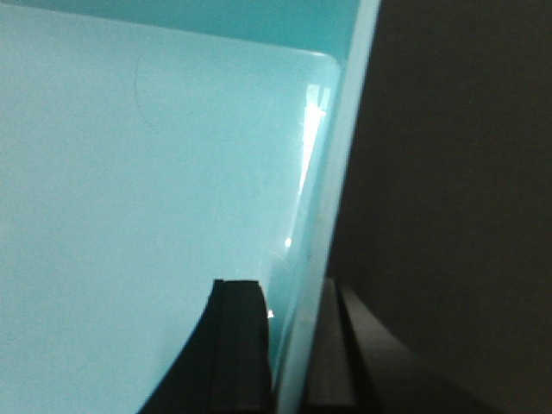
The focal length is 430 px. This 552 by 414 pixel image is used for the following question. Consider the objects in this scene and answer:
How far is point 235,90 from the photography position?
0.200 m

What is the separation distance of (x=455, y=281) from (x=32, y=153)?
0.328m

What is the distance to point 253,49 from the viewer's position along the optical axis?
0.206 meters

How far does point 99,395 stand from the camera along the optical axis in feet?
0.575

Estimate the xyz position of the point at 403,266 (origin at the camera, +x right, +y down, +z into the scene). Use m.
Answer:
(0.109, 0.062, 0.367)

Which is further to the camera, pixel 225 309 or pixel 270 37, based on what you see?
pixel 270 37

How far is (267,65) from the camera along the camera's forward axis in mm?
204

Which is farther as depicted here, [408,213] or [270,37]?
[408,213]

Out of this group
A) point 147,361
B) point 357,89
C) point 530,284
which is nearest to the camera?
point 357,89

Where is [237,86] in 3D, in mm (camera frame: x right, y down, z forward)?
(-18, -51, 201)

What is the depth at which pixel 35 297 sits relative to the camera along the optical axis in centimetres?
18.4

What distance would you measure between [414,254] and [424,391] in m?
0.320

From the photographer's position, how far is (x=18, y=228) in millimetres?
192

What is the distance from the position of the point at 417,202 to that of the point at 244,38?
0.809ft

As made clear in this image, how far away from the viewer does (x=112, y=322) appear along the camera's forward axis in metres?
0.177

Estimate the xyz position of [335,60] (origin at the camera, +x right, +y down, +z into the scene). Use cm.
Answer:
(2.8, -6.3, 20.2)

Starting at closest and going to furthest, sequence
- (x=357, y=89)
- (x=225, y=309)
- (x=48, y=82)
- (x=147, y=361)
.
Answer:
(x=225, y=309), (x=357, y=89), (x=147, y=361), (x=48, y=82)

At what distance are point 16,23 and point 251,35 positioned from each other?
121 millimetres

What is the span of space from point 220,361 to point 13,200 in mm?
163

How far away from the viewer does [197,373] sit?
0.075 meters

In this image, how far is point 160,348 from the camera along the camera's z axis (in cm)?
18.2

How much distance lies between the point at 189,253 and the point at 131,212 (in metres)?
0.032

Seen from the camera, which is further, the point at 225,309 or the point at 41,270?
the point at 41,270
